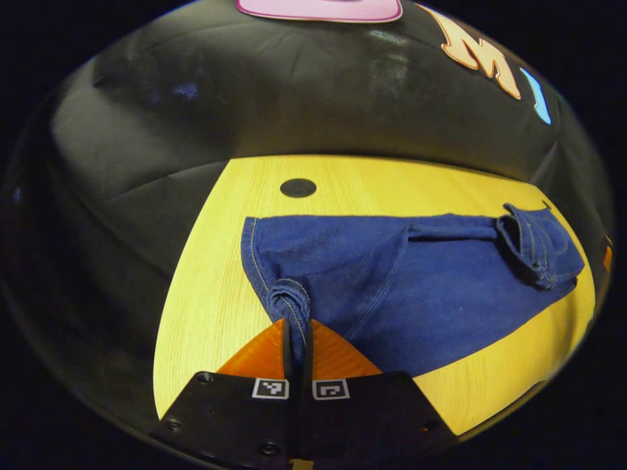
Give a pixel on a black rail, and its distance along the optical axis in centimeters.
I'd need a view that shows the black rail, and this one doesn't.

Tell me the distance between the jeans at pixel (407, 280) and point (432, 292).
Roughly 3.0 cm in a straight line.

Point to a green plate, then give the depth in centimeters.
This image doesn't seem to have a green plate in it.

